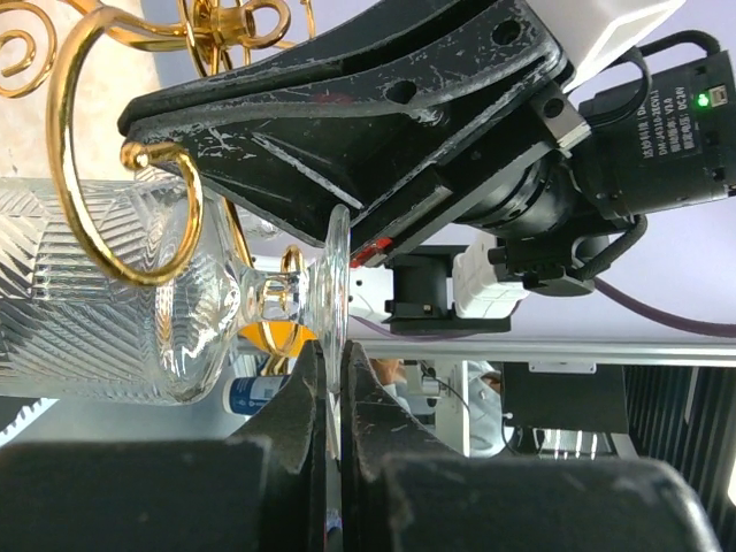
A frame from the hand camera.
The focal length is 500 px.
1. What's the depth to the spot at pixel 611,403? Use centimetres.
Its depth is about 90 cm.
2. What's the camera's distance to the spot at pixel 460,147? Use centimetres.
Close to 17 cm.
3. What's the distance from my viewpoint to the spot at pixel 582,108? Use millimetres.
Looks like 221 mm.
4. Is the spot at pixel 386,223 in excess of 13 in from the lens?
no
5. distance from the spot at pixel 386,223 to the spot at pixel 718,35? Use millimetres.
It's about 652 mm.
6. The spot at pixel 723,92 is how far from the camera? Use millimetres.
Somewhere near 190 mm.
